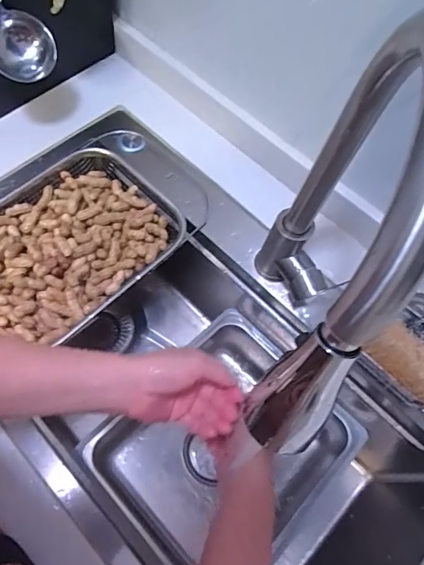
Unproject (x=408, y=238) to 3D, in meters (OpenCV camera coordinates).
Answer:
(0.085, -0.019, 0.195)

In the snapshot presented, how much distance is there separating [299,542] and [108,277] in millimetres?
454

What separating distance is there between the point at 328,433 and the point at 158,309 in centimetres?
32.2

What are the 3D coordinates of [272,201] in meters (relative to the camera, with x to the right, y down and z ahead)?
(0.083, -0.119, 0.621)

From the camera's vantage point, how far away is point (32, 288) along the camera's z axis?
1.648ft

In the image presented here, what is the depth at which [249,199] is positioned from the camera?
637 millimetres

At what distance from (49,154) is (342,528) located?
0.664 metres

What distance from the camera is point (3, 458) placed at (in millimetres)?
417

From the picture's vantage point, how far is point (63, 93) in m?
0.618

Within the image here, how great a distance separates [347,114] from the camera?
34.1cm

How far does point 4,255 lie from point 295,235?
350 millimetres

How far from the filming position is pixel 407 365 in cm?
43.9

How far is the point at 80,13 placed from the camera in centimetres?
69.3

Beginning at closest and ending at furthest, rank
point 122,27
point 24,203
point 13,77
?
point 13,77 → point 24,203 → point 122,27

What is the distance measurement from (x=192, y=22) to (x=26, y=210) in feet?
1.564

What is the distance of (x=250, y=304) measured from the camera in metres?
0.630

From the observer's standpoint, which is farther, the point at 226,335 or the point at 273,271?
the point at 226,335

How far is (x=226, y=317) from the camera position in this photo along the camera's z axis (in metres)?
0.628

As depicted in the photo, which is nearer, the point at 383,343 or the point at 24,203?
the point at 383,343

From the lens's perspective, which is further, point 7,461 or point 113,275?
point 113,275

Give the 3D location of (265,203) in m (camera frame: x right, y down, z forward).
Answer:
(0.074, -0.117, 0.626)

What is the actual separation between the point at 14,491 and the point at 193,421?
0.207m

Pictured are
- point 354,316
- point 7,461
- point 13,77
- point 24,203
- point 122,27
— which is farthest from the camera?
point 122,27
